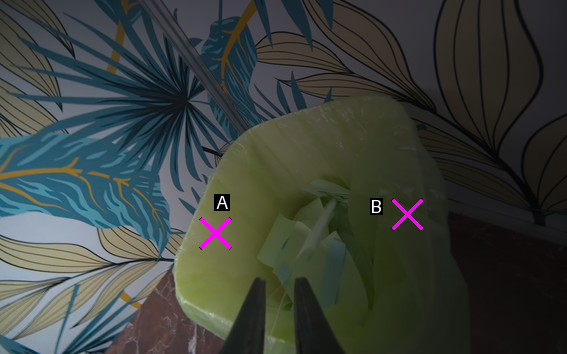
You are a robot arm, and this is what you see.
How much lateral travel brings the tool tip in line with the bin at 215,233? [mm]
Left 73 millimetres
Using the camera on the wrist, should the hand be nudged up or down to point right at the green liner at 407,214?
Up
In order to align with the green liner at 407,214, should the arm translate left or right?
Right
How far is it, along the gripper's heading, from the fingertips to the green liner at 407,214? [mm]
Around 31 millimetres
